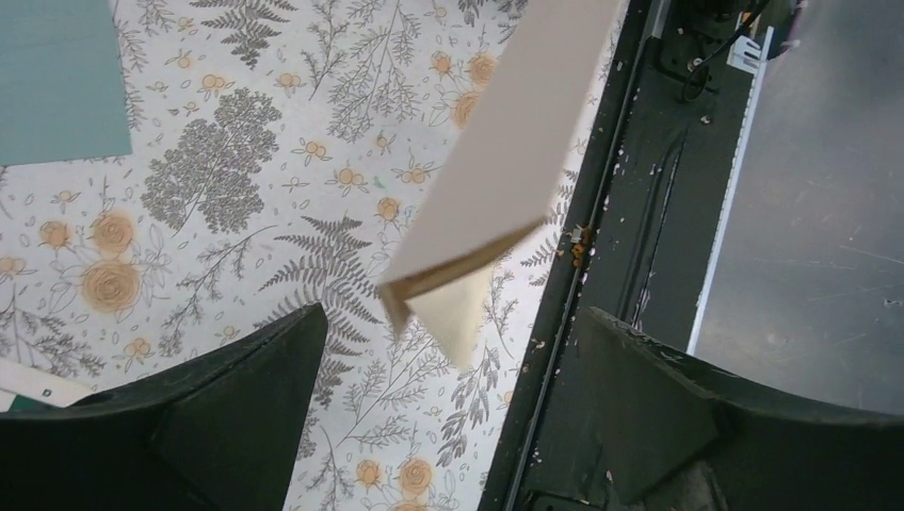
In this image, is the teal envelope at 64,121 less than 79 centimeters from the tips of the fingers?
Answer: Yes.
